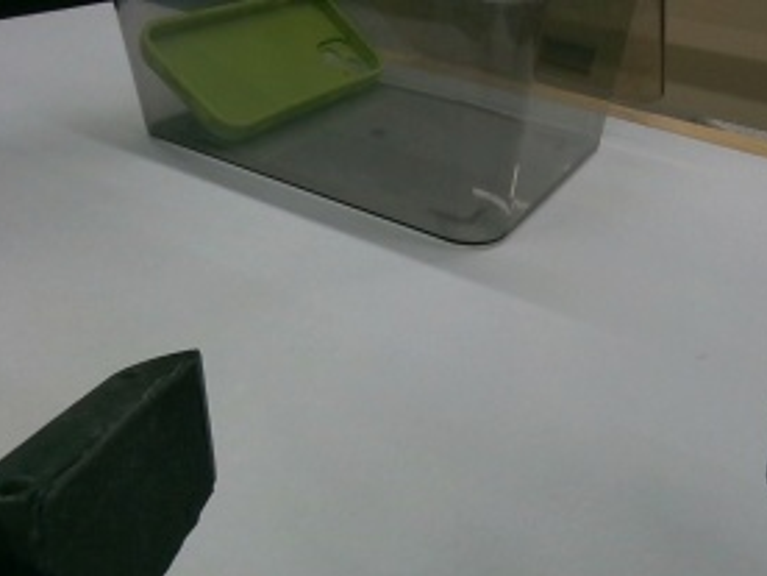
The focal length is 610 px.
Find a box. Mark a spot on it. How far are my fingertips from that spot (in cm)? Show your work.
Where the fingertips would meet: pixel (485, 379), depth ≈ 11.2 cm
Box: pixel (415, 107), depth ≈ 23.6 cm
Forward = object depth − fingertip depth = 23.6 − 11.2 = 12.4 cm
Right of the fingertips ≈ -1.7 cm
Down from the fingertips ≈ -9.7 cm
Total distance = √(forward² + right² + down²) = √(12.4² + (-1.7)² + (-9.7)²) = 15.8 cm
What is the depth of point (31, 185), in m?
0.285
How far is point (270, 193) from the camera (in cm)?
29.3
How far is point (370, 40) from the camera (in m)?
0.230
